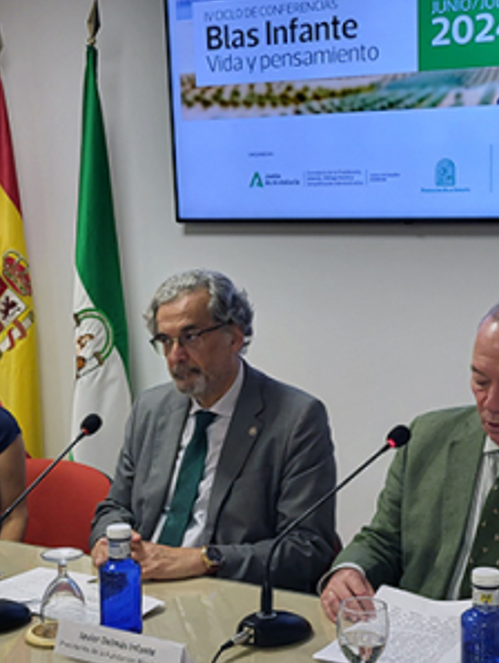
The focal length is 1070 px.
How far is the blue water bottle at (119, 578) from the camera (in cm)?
190.9
